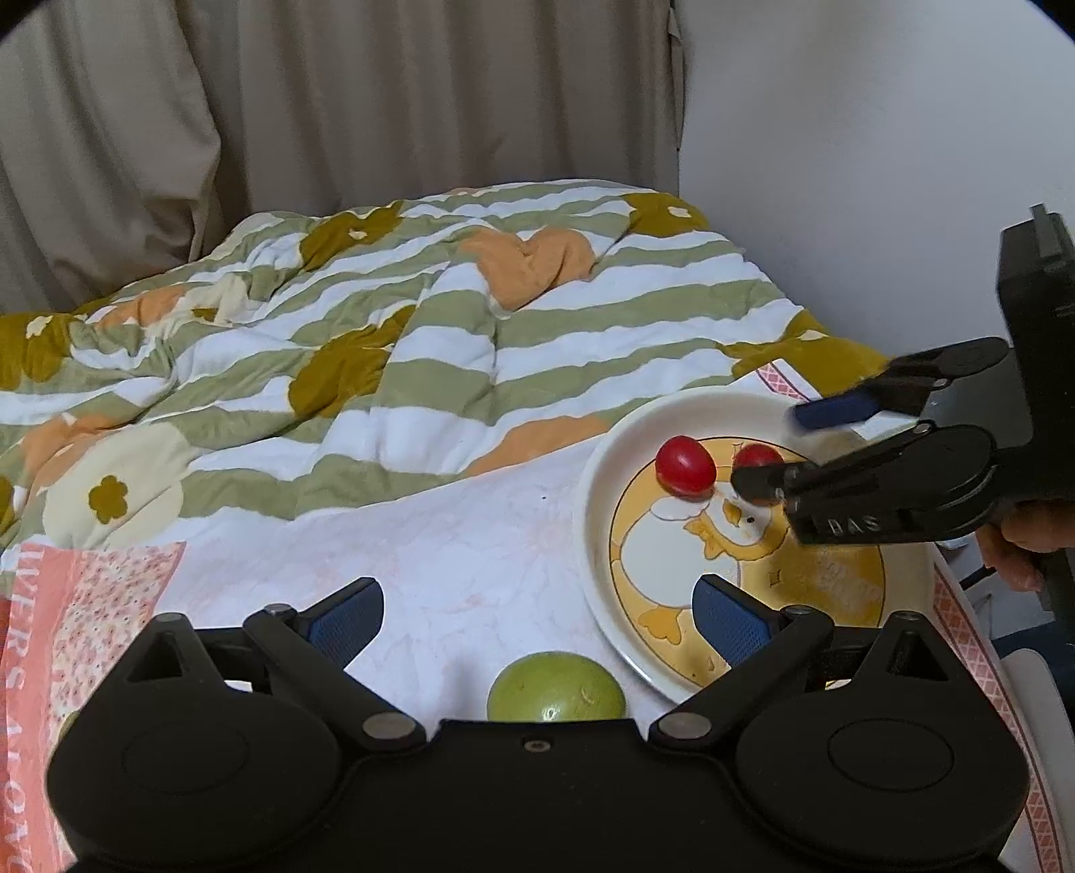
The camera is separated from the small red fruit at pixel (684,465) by 261 mm.
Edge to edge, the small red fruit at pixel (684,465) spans 35 mm.
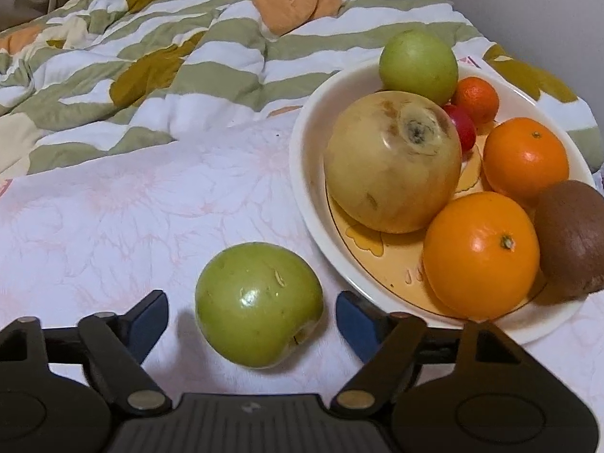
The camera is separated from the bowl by 121 mm.
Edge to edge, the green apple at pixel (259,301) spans 52 mm.
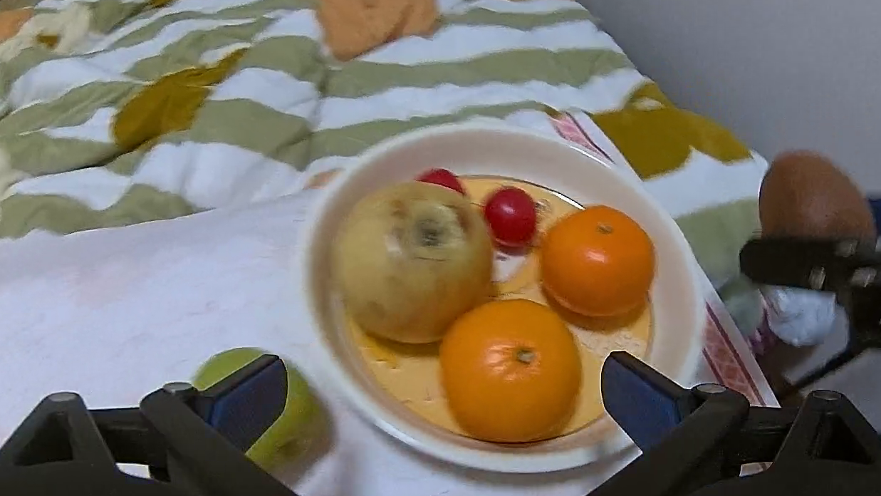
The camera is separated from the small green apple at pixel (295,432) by 186 mm.
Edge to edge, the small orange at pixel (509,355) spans 54 mm.
